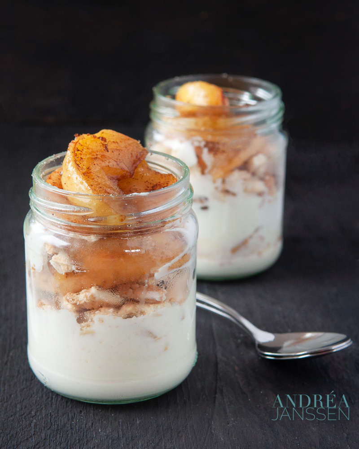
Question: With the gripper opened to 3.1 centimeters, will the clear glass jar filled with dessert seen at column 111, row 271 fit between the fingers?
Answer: no

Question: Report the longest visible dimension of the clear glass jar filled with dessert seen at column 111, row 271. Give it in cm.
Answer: 10.4 centimeters

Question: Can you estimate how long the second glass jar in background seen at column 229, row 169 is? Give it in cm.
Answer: 10.3 centimeters

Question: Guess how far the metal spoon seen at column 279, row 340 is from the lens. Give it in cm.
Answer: 39.0 centimeters

